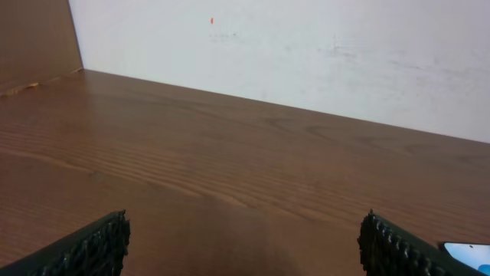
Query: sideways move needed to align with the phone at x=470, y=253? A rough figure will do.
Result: Right 0.26 m.
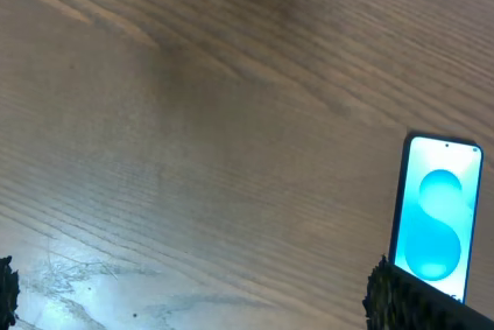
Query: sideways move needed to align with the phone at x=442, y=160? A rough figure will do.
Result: Right 0.23 m.
